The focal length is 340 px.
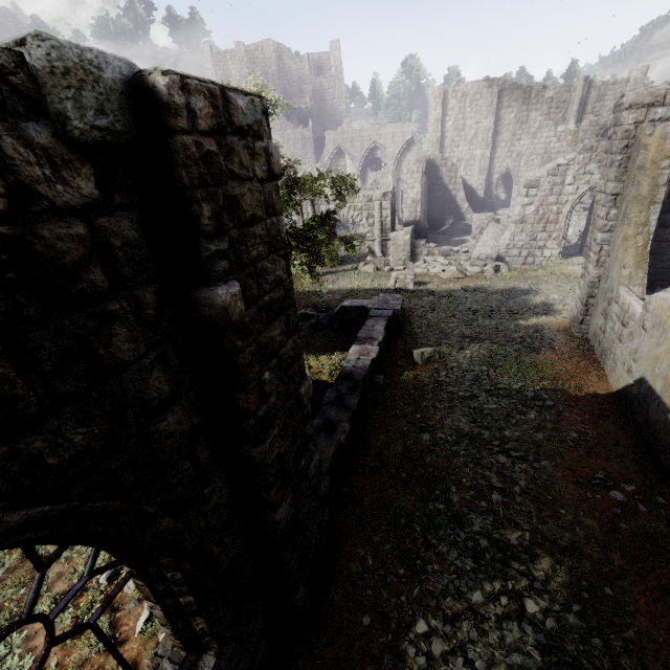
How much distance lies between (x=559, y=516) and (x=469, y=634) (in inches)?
109

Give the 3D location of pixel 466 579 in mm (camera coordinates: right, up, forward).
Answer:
(2074, -3859, 5289)

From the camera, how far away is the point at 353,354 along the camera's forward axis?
1036cm

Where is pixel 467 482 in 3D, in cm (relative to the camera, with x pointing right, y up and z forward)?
(273, -303, 689)

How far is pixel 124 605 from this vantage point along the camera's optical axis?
5332 mm

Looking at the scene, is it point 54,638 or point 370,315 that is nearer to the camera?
point 54,638

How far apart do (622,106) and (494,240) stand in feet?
38.6

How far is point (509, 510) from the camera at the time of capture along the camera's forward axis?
247 inches

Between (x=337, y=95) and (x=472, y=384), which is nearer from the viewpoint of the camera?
(x=472, y=384)

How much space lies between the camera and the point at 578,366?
10297mm

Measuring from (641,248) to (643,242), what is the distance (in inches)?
6.7

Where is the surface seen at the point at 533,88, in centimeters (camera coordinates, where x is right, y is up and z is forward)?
(1839, 2286, 3106)

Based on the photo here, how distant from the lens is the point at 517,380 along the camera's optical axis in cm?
996

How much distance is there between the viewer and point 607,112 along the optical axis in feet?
121

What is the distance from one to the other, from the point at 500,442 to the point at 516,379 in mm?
2858

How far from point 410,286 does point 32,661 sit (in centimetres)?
1769

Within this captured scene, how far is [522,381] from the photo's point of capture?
989 cm

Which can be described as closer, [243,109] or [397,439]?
[243,109]

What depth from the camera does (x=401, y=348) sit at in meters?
12.5

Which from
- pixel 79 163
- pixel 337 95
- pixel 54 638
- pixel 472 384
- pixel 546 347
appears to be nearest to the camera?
pixel 79 163

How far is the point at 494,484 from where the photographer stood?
22.3 ft

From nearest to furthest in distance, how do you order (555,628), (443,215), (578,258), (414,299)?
(555,628) < (414,299) < (578,258) < (443,215)

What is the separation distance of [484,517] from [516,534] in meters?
0.55
